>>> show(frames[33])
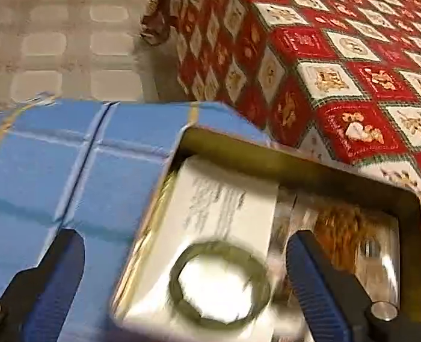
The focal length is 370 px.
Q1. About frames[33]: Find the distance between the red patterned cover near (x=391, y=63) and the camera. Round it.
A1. ~22 in

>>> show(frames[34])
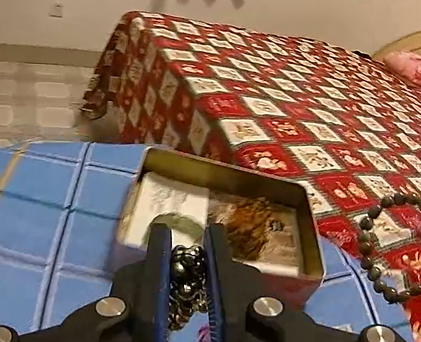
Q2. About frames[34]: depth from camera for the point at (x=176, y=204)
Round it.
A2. ~17 in

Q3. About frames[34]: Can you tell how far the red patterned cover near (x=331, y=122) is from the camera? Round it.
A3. ~33 in

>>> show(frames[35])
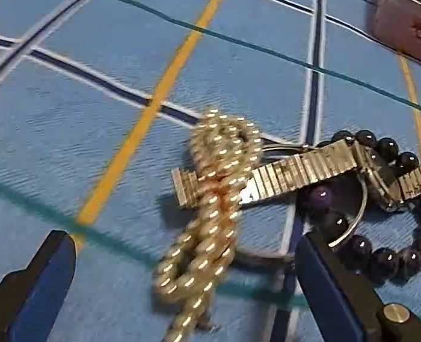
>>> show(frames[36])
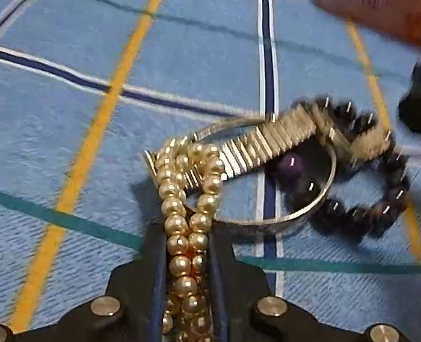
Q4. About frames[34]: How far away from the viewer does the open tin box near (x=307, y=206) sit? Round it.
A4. ~17 in

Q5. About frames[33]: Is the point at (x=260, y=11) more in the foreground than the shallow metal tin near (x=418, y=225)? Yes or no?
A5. no

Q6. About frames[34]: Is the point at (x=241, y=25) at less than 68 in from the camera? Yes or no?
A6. no

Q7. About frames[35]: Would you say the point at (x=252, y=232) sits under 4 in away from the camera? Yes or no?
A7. no

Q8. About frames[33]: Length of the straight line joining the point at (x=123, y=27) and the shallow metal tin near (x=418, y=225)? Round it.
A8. ~63 in

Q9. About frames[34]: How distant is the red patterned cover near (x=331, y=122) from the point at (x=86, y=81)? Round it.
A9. ~62 in

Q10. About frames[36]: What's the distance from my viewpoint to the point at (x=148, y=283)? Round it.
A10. ~3 in

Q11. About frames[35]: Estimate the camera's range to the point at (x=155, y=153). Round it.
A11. ~6 in

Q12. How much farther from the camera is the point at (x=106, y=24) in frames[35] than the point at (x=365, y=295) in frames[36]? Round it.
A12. 3 in

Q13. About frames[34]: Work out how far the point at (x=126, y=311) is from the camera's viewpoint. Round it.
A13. ~3 in

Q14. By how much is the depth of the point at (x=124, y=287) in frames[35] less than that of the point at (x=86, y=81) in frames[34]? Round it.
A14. 74 in

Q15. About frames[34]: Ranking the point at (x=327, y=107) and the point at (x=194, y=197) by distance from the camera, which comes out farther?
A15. the point at (x=327, y=107)

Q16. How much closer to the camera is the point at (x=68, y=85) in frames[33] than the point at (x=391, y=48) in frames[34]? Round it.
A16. 41 in

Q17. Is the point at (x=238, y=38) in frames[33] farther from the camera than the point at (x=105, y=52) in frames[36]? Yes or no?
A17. yes

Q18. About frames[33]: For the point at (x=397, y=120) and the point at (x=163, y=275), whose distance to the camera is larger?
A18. the point at (x=397, y=120)

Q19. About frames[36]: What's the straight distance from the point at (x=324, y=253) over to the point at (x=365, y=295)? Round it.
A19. ~1 in

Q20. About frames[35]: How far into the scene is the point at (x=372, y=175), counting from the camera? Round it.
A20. ~6 in

